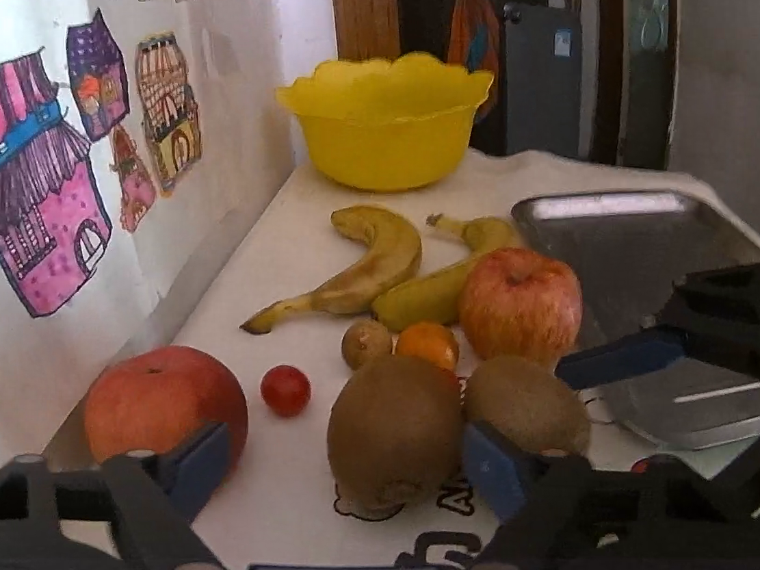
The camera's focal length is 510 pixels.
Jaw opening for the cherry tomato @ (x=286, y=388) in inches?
1.0 in

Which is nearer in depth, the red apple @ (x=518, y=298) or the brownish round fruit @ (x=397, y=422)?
The brownish round fruit

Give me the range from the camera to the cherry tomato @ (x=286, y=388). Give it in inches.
9.5 in

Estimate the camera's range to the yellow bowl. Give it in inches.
16.5 in

